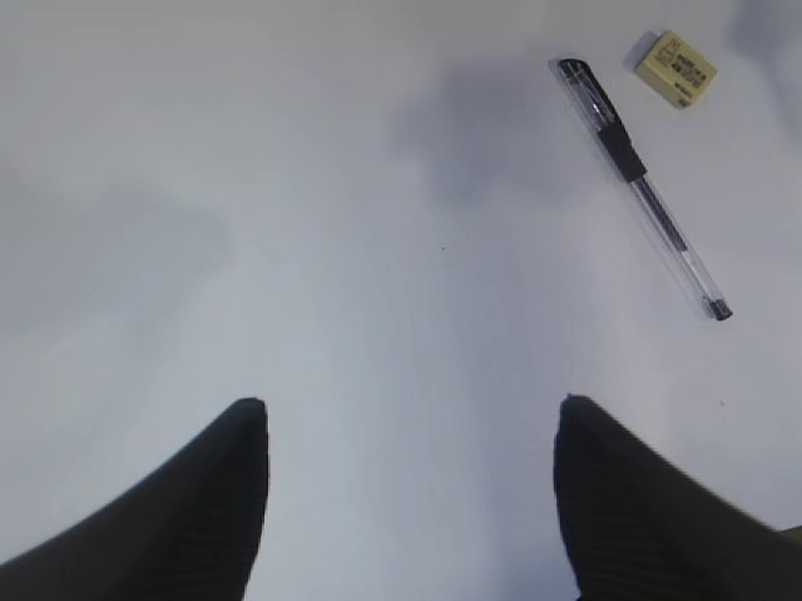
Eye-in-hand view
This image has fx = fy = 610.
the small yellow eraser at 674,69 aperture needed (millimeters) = 32
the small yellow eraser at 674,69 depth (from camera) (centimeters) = 30.0
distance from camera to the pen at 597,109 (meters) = 0.302
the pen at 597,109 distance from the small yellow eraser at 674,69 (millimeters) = 41
